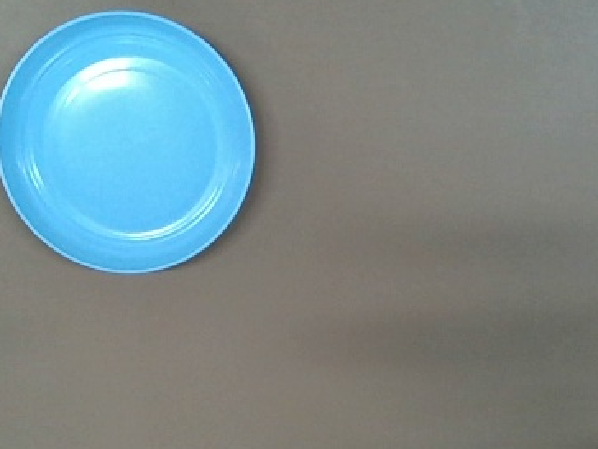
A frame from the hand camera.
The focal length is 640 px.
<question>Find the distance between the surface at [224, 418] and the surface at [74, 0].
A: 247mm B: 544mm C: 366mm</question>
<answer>C: 366mm</answer>
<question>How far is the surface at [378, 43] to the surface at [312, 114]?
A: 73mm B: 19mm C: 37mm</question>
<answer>A: 73mm</answer>
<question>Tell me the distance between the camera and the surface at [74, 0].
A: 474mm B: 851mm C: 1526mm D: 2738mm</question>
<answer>A: 474mm</answer>
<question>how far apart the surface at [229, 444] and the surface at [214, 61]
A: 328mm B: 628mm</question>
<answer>A: 328mm</answer>
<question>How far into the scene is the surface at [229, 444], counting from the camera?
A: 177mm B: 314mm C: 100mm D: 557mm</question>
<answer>D: 557mm</answer>
